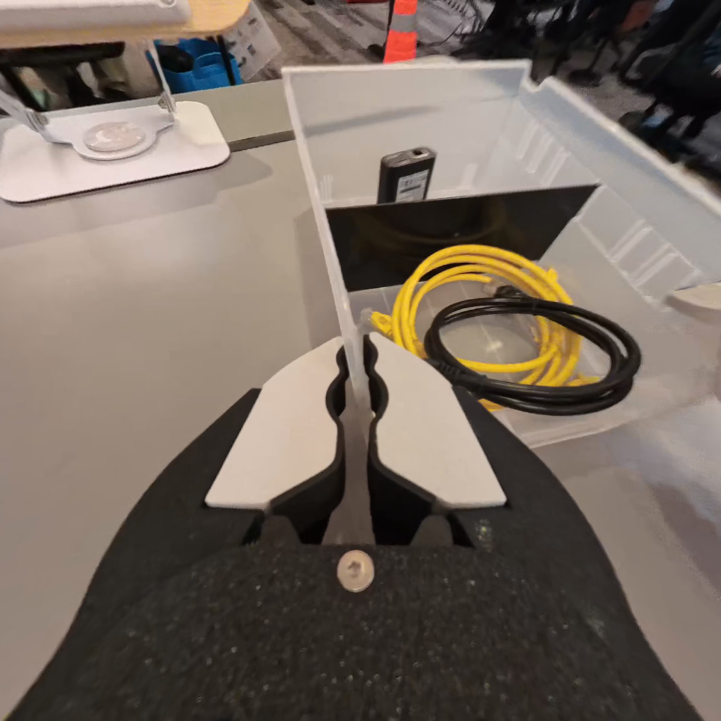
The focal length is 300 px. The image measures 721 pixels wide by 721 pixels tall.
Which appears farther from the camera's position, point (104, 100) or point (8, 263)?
point (104, 100)

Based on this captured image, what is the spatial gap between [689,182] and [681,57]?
74.76 inches

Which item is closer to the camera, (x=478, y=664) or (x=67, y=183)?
(x=478, y=664)

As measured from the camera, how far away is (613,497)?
0.19 metres

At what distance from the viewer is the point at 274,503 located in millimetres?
63

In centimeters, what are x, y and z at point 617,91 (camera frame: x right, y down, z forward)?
(187.5, -196.5, 220.6)

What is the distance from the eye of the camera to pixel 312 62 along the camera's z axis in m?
2.23

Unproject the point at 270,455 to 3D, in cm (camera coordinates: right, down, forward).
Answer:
(-2.2, 2.3, 7.3)

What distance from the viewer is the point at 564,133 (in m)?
0.23

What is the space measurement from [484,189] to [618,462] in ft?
0.92

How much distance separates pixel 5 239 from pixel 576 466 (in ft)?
1.63

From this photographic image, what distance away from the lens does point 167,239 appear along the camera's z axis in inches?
11.07

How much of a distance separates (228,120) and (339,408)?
470mm

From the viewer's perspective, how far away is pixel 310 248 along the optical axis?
0.28 m

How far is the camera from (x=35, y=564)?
15.6 cm

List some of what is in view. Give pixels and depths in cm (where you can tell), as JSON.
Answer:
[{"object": "orange cone", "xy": [401, 31], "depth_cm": 138.8}, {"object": "black divider panel", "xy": [448, 234], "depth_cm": 21.8}, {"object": "coiled black cable", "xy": [620, 351]}, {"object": "grey table", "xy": [156, 312], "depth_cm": 23.9}, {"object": "clear plastic bin", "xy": [429, 109]}]

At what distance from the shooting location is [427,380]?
0.10 m

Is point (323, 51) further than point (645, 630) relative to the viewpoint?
Yes
